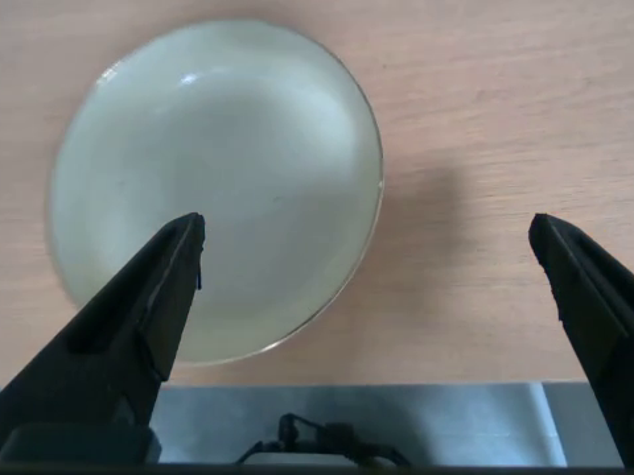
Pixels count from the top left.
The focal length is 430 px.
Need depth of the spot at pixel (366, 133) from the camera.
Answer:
179 mm
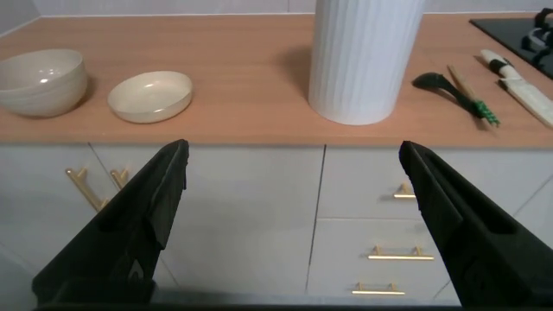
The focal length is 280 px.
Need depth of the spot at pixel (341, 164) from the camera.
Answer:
448 mm
